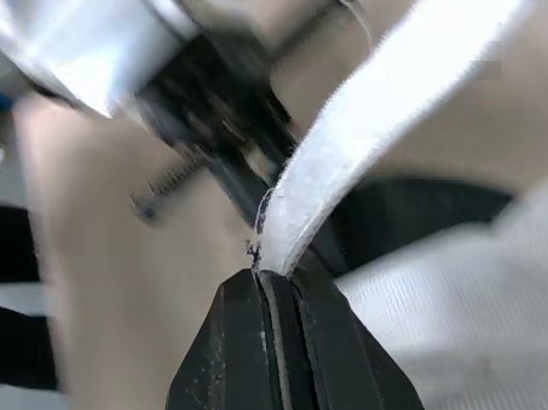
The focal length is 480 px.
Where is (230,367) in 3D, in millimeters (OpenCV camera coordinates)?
(-6, 21, 60)

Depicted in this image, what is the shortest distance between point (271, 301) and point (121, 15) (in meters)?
0.085

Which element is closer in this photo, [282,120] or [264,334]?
[264,334]

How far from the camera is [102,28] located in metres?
0.117

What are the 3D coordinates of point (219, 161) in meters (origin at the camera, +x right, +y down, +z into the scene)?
(-0.020, -0.016, 0.172)

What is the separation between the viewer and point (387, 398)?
0.061 meters

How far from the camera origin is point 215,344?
6.5 centimetres

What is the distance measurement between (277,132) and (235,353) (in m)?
0.114

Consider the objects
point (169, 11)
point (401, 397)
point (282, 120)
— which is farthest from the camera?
point (282, 120)

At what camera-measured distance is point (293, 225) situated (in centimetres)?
8.4

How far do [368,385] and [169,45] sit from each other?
99 millimetres

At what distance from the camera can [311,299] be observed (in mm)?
73

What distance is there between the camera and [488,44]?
0.233 feet

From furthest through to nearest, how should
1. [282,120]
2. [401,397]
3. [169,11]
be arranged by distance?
[282,120] → [169,11] → [401,397]

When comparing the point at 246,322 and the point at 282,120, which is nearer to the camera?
the point at 246,322

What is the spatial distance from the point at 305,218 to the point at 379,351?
1.02 inches

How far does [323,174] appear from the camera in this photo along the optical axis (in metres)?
0.080

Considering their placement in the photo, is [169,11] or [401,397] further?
[169,11]

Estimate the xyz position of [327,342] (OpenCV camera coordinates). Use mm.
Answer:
(7, 19, 66)

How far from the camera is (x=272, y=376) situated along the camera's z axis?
6.0 centimetres

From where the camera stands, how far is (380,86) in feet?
0.250
